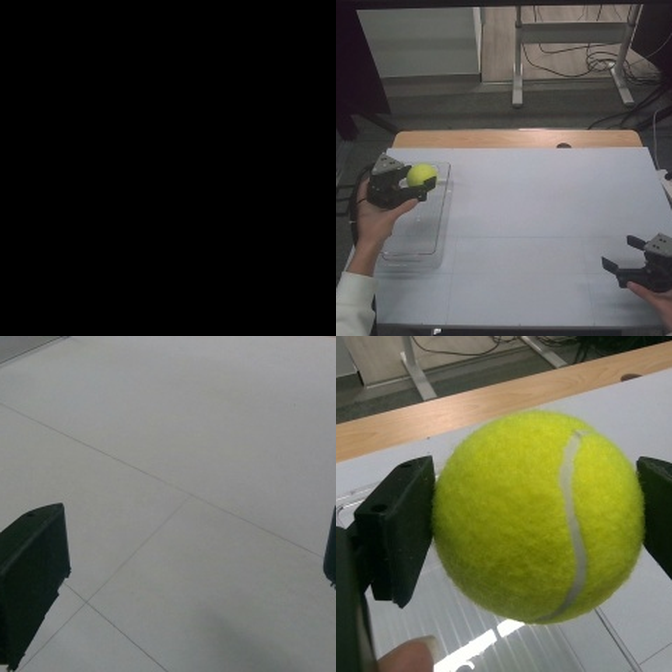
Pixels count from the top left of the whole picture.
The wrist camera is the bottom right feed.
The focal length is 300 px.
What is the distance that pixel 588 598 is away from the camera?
8.9 cm

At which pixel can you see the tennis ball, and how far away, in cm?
(536,513), 8.1 cm

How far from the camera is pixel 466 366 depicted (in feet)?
6.118

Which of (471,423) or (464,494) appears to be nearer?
(464,494)

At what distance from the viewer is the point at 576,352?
197.4 cm

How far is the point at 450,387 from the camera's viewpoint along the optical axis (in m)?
1.708

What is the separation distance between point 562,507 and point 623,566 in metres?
0.029

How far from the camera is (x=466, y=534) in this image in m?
0.090

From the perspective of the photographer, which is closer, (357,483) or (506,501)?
(506,501)

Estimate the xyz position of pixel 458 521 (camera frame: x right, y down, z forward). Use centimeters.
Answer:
(-1.4, 0.5, 9.2)

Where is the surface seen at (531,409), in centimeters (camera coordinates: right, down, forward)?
(3.8, -13.0, 41.6)

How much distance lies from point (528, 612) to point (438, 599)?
0.528ft

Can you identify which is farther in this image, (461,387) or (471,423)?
(461,387)

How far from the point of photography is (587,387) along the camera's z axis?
476 millimetres

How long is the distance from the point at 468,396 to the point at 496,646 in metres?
0.354

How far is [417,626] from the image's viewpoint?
0.223 m

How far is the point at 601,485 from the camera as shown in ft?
0.279

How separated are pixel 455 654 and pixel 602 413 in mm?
328
